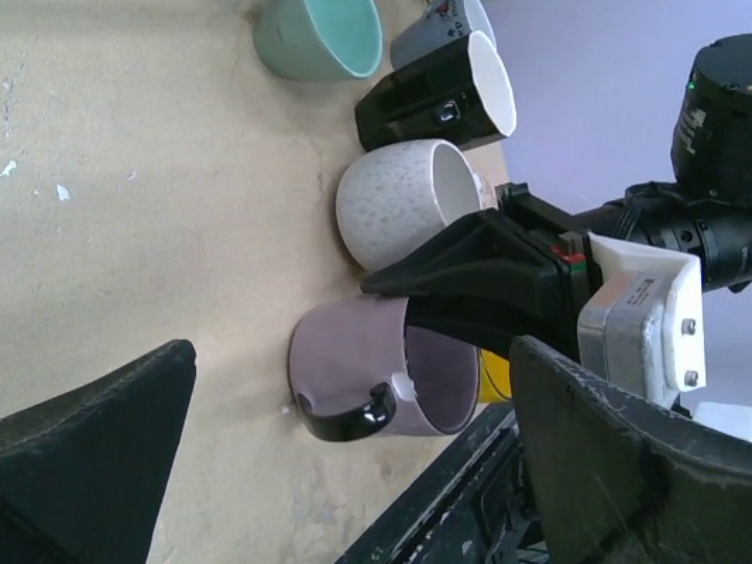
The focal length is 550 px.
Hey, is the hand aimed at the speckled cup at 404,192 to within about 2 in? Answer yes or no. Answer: no
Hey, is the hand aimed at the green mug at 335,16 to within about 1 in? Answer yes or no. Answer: no
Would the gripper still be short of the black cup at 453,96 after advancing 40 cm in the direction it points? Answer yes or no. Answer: no
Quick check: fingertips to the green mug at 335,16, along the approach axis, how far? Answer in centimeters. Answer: 31.4 cm
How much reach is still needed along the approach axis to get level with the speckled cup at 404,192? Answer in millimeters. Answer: 186 mm
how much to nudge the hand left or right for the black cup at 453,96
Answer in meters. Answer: right 0.062 m
